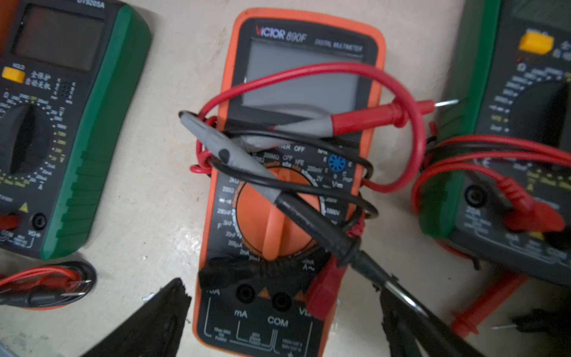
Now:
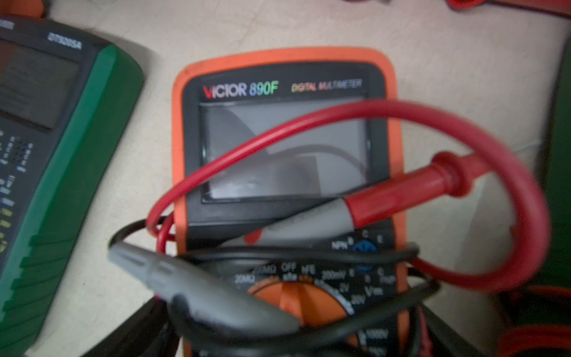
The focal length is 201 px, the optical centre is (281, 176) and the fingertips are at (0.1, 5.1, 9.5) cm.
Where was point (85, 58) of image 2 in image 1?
[108, 15]
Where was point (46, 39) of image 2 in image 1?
[75, 1]
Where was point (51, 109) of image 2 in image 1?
[86, 56]
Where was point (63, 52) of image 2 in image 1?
[90, 12]
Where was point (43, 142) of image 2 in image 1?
[84, 81]
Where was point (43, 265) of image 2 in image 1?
[91, 177]
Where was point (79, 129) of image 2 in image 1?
[109, 70]
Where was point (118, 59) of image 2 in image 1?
[132, 17]
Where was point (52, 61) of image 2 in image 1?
[81, 19]
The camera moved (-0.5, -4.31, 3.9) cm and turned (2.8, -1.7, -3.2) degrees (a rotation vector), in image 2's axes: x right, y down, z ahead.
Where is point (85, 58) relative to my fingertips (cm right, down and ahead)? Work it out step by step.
Same point in image 1: (108, 15)
Lens distortion: small
Corrected for the turn = (108, 15) rotated by (-2.8, 1.7, 3.2) degrees = (133, 25)
Parallax in x = 133 - 85 = 48 px
Pixels from centre = 133 - 281 = -148 px
Depth = (focal length × move right - pixels from centre × move ahead) / parallax = (201 × (-0.5) - (-148) × 3.9) / 48 = (-100.5 - (-577.2)) / 48 = 476.7 / 48 = 9.9 cm
Right of the camera ≈ -9.7 cm
Down from the camera ≈ -5.5 cm
Offset = (right, down, depth) - fingertips = (-9.7, -5.5, 9.9) - (0.1, 5.1, 9.5) = (-9.8, -10.6, 0.4) cm
Between the fingers? no
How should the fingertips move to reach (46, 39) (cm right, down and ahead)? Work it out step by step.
Same point in image 1: (75, 1)
Lens distortion: small
Corrected for the turn = (75, 1) rotated by (-2.8, 1.7, 3.2) degrees = (104, 12)
Parallax in x = 104 - 46 = 58 px
Pixels from centre = 104 - 281 = -177 px
Depth = (focal length × move right - pixels from centre × move ahead) / parallax = (201 × (-0.5) - (-177) × 3.9) / 58 = (-100.5 - (-690.3)) / 58 = 589.8 / 58 = 10.2 cm
Right of the camera ≈ -12.0 cm
Down from the camera ≈ -6.5 cm
Offset = (right, down, depth) - fingertips = (-12.0, -6.5, 10.2) - (0.1, 5.1, 9.5) = (-12.1, -11.6, 0.7) cm
Between the fingers? no
